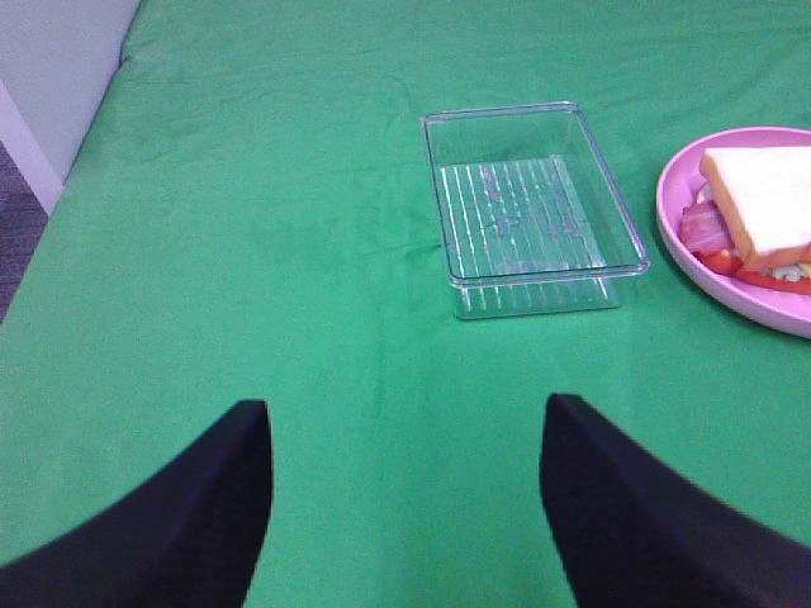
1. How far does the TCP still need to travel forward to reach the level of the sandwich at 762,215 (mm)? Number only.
309
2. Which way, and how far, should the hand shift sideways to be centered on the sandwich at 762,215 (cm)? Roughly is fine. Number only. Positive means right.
25
